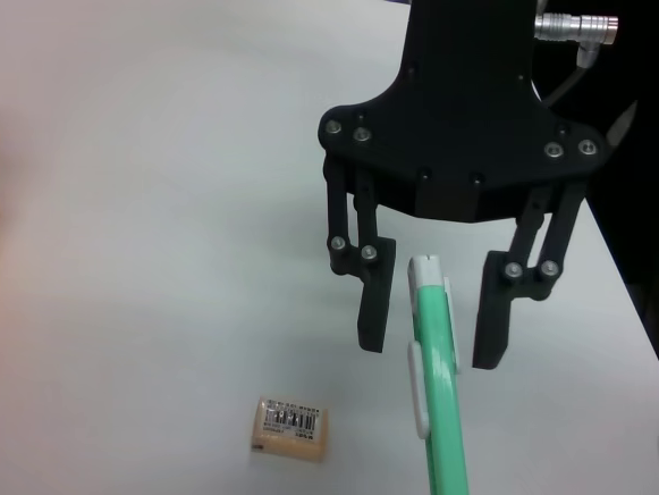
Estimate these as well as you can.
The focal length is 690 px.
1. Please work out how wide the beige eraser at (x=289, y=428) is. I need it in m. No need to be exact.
0.03
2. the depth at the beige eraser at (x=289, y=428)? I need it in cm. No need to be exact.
31
